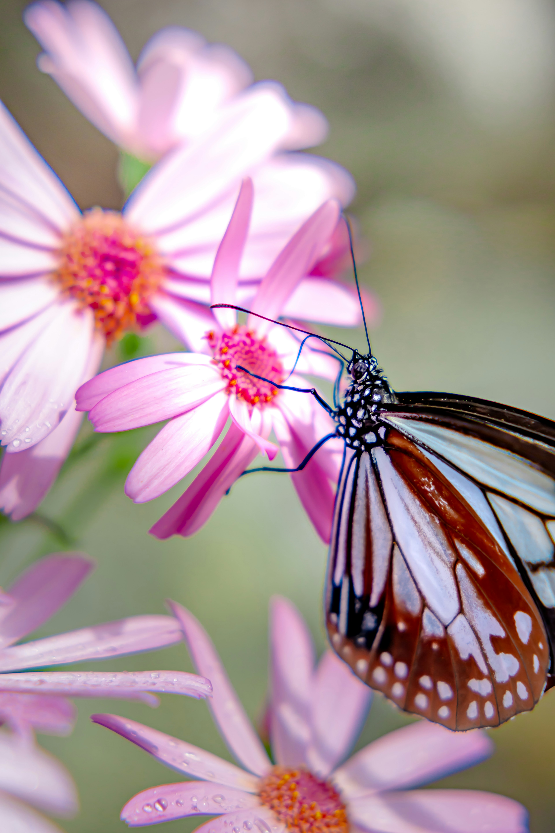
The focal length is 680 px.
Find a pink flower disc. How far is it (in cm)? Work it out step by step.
Position in the image: (110, 271)
Endpoints: (86, 211), (133, 328)
Size in the image = sqrt((133 - 86)^2 + (328 - 211)^2) = 126 px
Real size: about 1.4 cm
Depth = focal length * real size / size in the image = 680 * 1.4 / 126 = 7.6 cm
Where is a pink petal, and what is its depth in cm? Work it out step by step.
Position in the image: (223, 696)
Endpoints: (171, 601), (260, 775)
Size in the image = sqrt((260 - 171)^2 + (775 - 601)^2) = 195 px
Real size: about 2.1 cm
Depth = focal length * real size / size in the image = 680 * 2.1 / 195 = 7.3 cm
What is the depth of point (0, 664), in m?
0.056
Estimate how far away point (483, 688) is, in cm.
7.0
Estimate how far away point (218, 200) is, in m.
0.076
